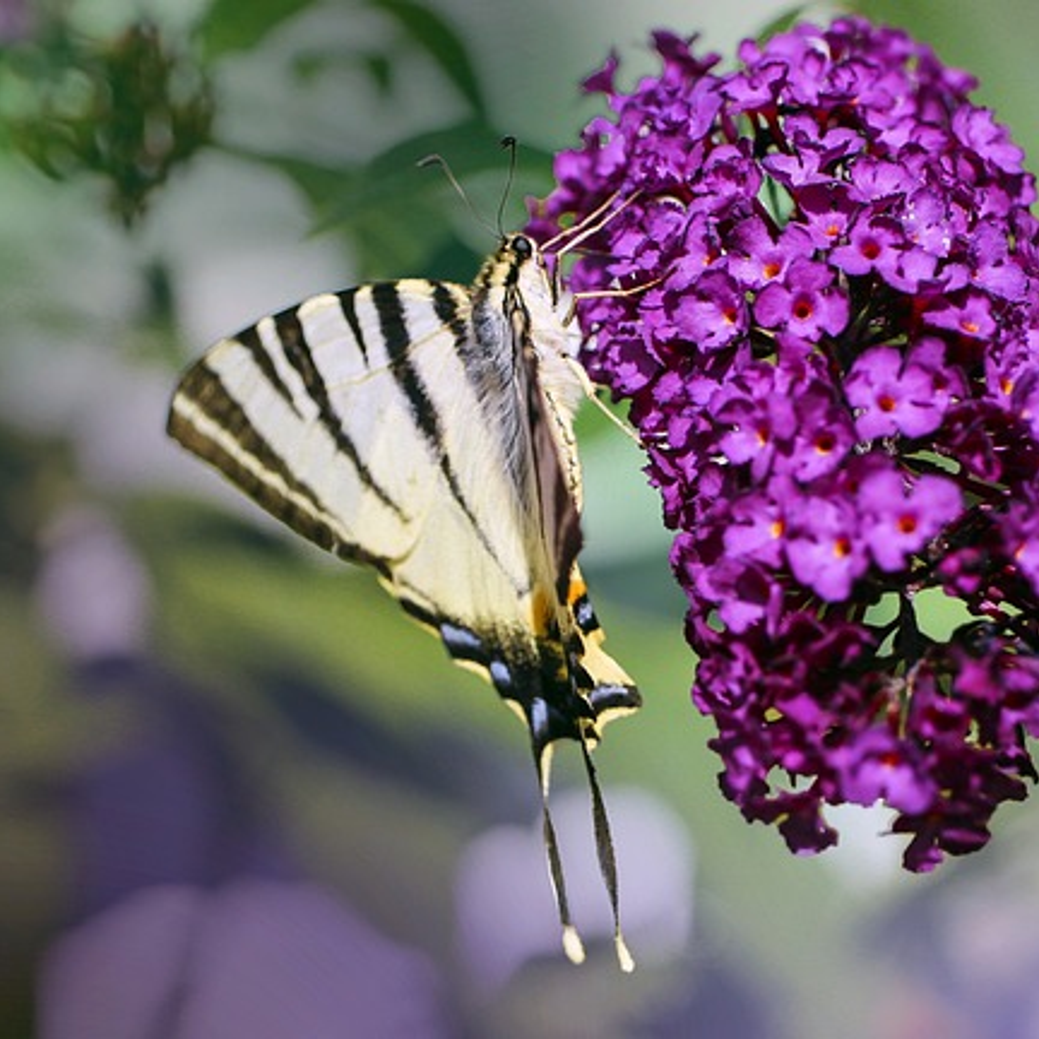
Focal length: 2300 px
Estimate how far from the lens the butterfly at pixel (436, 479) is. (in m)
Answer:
0.232 m
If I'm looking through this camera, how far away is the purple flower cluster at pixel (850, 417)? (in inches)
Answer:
7.9 in
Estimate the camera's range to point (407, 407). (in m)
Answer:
0.230 m
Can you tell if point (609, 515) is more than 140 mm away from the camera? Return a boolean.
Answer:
true
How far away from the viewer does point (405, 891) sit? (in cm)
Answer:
29.3 cm
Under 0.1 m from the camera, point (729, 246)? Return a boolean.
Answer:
false
